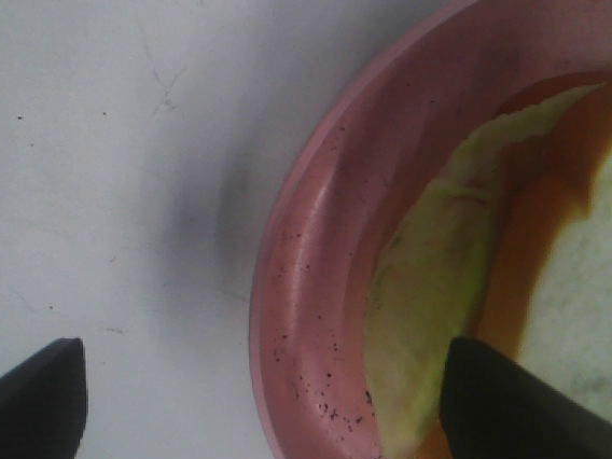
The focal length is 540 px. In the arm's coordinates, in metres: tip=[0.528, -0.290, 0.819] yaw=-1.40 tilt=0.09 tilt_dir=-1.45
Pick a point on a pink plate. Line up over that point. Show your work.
Pink plate: pixel (388, 135)
Where the gripper would land: (245, 258)
Offset right in the image ~ 0.045 m
Offset up in the image ~ 0.043 m
Image right, in the arm's axes = (cos(yaw), sin(yaw)) = (cos(-1.40), sin(-1.40)) = (0.170, -0.985)
Image up, in the arm's axes = (-sin(yaw), cos(yaw)) = (0.985, 0.170)
Move = offset right * image right + offset up * image up = 0.045 * (0.170, -0.985) + 0.043 * (0.985, 0.170) = (0.050, -0.037) m
New position = tip + move = (0.528, -0.290) + (0.050, -0.037) = (0.578, -0.327) m
Length of the move = sqrt(0.050**2 + (-0.037)**2) = 0.062 m
Already lined up (within 0.02 m)? 0.062 >= 0.02, so no
